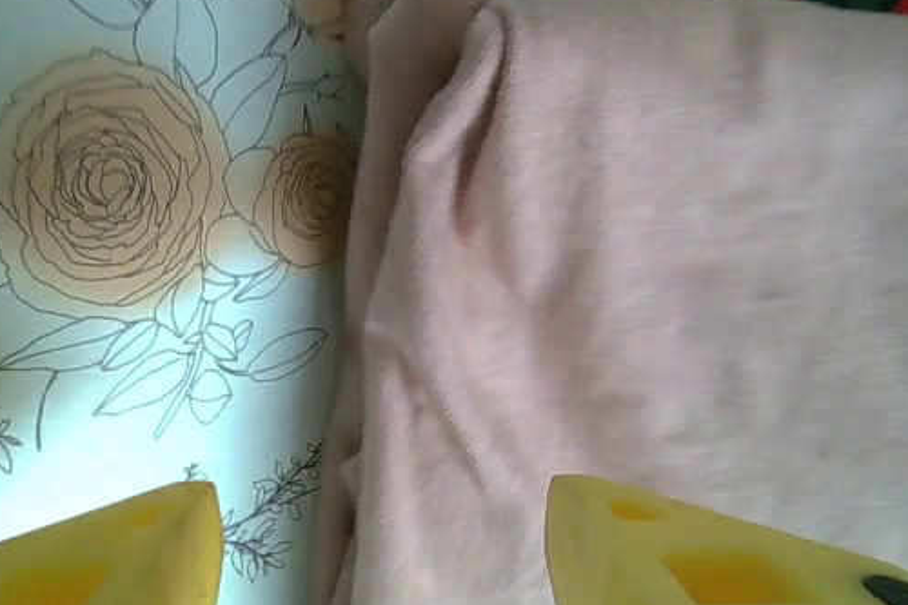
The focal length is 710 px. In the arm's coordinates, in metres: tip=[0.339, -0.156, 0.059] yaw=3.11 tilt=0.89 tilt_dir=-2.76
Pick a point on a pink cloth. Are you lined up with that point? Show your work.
Pink cloth: pixel (649, 229)
Where the gripper would land, going straight down: (188, 426)
Error right in the image: about 0.057 m
Error up in the image: about 0.033 m
Image right, in the arm's axes = (cos(yaw), sin(yaw)) = (cos(3.11), sin(3.11)) = (-1.000, 0.032)
Image up, in the arm's axes = (-sin(yaw), cos(yaw)) = (-0.032, -1.000)
Move = error right * image right + error up * image up = 0.057 * (-1.000, 0.032) + 0.033 * (-0.032, -1.000) = (-0.058, -0.031) m
New position = tip + move = (0.339, -0.156) + (-0.058, -0.031) = (0.281, -0.187) m
Length of the move = sqrt((-0.058)^2 + (-0.031)^2) = 0.066 m
Lined up (within 0.02 m)? 0.066 >= 0.02, so no
